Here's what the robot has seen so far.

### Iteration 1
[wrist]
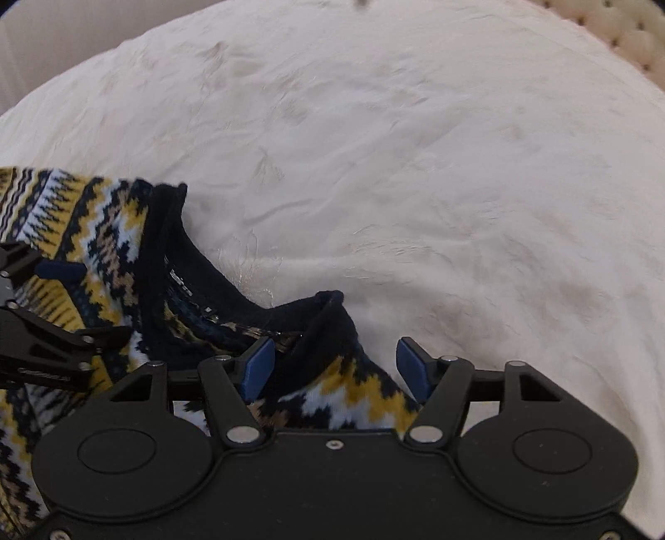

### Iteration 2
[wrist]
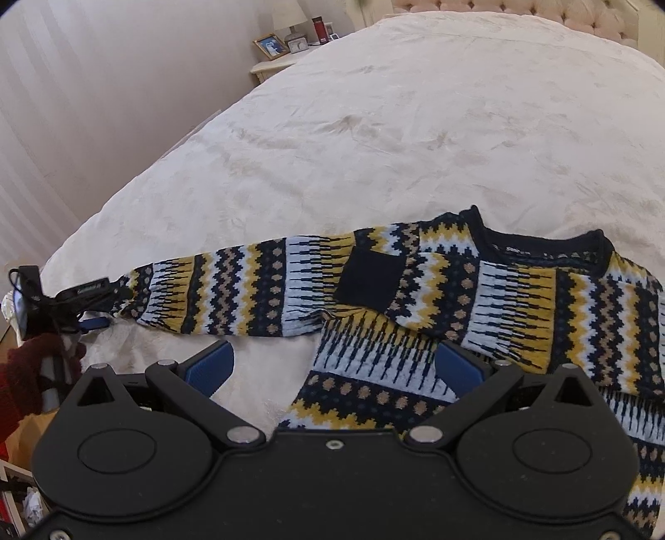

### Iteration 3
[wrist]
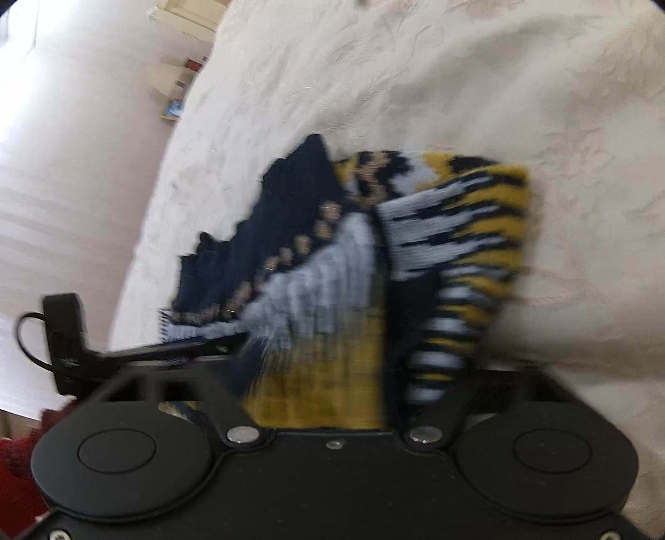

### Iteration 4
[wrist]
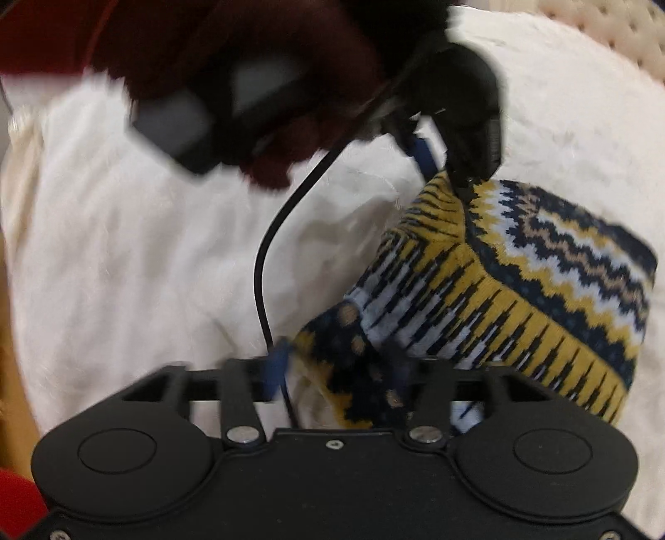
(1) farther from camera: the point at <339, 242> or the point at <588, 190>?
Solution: My answer is the point at <588, 190>.
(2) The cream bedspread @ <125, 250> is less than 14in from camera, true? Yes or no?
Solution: yes
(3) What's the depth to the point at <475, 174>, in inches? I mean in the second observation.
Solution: 15.1in.
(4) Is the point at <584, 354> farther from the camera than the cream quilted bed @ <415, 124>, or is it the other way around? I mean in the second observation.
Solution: The cream quilted bed @ <415, 124>, by depth.
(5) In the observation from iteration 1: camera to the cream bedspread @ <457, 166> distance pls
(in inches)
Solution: The depth is 9.6in.
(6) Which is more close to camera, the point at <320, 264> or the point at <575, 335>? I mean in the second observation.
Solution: The point at <575, 335> is closer.
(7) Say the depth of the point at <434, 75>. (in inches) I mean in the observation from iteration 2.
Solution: Somewhere near 23.8in.
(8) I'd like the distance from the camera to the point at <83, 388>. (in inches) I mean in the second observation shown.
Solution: I'd estimate 2.5in.
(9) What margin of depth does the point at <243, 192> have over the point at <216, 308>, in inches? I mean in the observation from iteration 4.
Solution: Something like 2.2in.
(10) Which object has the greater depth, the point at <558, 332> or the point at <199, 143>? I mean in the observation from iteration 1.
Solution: Farther: the point at <199, 143>
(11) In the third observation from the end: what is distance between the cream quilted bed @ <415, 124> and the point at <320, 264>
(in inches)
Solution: The distance is about 13.1in.
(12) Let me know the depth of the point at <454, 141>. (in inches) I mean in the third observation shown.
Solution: Looks like 4.5in.
